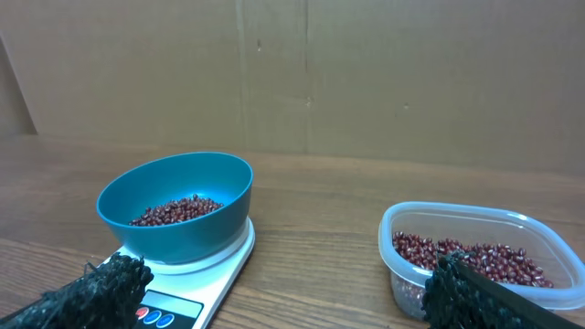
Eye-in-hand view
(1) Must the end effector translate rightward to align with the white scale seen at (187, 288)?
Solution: no
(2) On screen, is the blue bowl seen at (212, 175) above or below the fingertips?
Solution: above
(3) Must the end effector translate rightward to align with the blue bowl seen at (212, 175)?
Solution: no
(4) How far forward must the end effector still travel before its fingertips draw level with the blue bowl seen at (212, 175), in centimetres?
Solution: 29.1 centimetres
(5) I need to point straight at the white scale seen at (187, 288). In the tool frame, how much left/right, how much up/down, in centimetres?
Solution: left 10.4 centimetres, down 16.8 centimetres
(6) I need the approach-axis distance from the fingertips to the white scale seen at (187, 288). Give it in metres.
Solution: 0.146 metres
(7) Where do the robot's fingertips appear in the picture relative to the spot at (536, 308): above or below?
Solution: above
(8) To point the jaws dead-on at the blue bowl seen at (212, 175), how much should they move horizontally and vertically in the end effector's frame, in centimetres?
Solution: left 10.8 centimetres, down 11.3 centimetres
